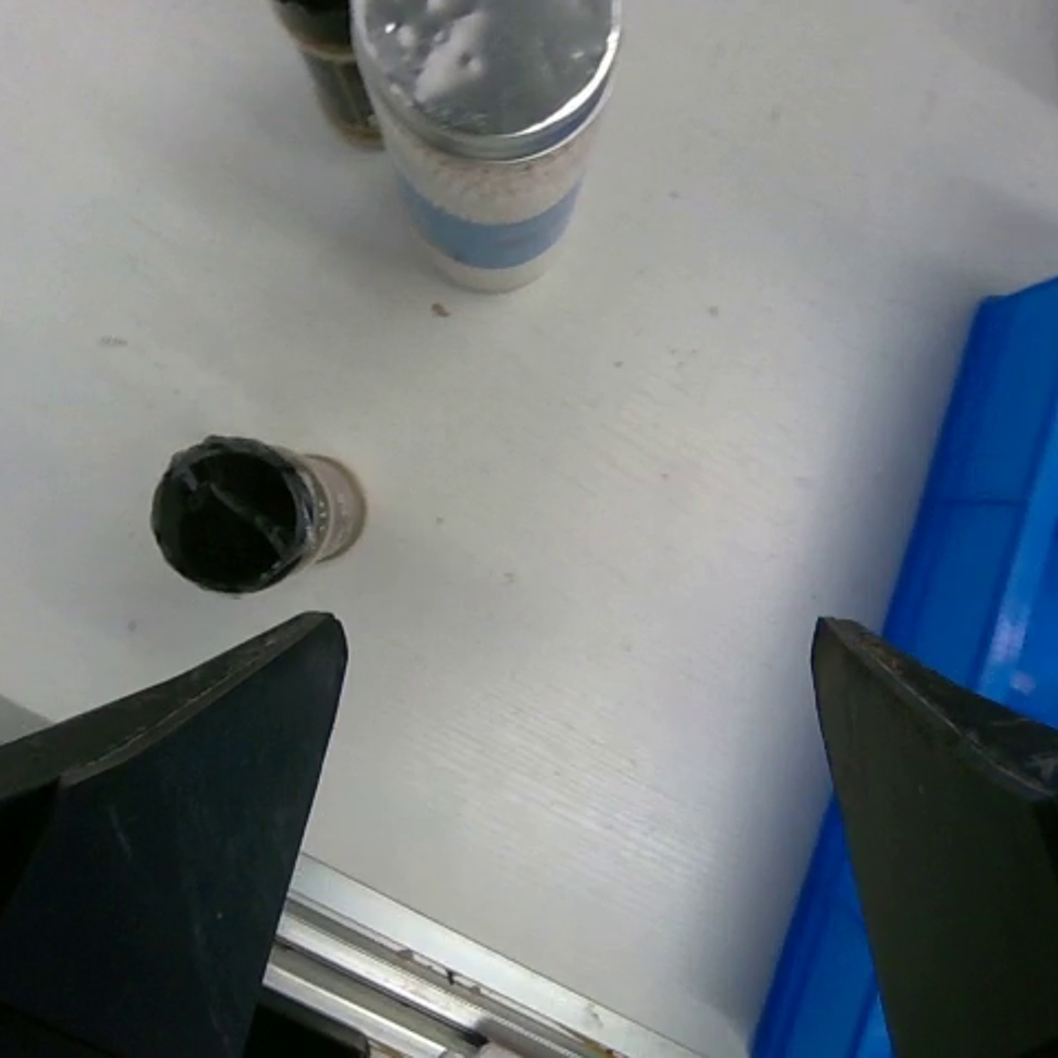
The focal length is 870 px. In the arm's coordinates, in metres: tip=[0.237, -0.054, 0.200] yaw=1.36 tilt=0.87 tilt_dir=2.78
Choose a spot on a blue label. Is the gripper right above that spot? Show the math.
Blue label: at (472, 243)
Spot straight below the gripper: (512, 564)
Error right in the picture ≈ -0.016 m
Error up in the picture ≈ 0.102 m
Picture right, in the arm's axes = (cos(yaw), sin(yaw)) = (cos(1.36), sin(1.36)) = (0.209, 0.978)
Picture up, in the arm's axes = (-sin(yaw), cos(yaw)) = (-0.978, 0.209)
Move = error right × picture right + error up × picture up = -0.016 × (0.209, 0.978) + 0.102 × (-0.978, 0.209) = (-0.103, 0.006) m
New position = tip + move = (0.237, -0.054) + (-0.103, 0.006) = (0.134, -0.048) m
Length of the move = √((-0.103)² + 0.006²) = 0.103 m
Lined up (within 0.02 m)? 0.103 ≥ 0.02, so no
